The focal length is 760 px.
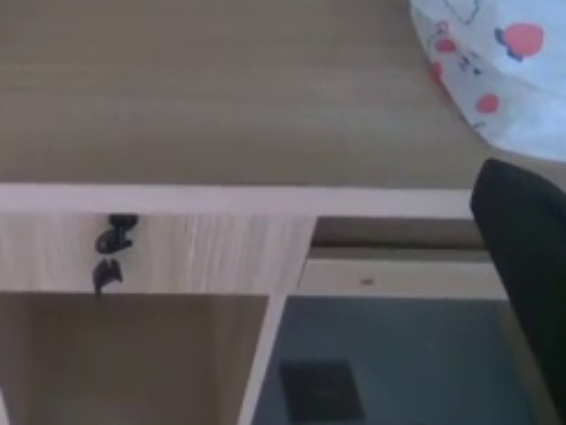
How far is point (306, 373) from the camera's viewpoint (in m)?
1.20

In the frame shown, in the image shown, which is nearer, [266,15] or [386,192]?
[386,192]

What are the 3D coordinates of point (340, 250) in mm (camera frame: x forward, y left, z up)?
(633, -43, -32)

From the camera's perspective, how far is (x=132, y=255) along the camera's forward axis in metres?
0.58

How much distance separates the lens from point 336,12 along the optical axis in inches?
26.96

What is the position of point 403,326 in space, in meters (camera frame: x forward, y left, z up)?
(1.293, -0.184, -0.186)

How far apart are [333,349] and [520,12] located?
0.77 m

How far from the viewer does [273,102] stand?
1.949ft

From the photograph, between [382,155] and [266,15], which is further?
[266,15]

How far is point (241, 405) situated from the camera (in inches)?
32.93

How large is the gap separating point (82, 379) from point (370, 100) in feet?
2.01

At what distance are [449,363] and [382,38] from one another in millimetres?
732

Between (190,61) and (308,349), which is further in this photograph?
(308,349)

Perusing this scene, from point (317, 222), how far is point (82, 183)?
7.78 inches

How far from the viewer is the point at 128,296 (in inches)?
43.55

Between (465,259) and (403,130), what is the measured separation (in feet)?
0.42

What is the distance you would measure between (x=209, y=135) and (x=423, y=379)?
797 millimetres

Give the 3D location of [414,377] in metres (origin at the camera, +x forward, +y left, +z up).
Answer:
(1.242, -0.194, -0.257)

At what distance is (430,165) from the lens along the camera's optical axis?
577 millimetres

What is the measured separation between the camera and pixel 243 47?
0.63 metres

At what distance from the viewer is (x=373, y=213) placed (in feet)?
1.84

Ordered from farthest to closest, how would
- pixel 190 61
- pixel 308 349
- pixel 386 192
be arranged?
pixel 308 349 → pixel 190 61 → pixel 386 192

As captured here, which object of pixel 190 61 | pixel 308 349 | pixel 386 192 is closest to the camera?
pixel 386 192
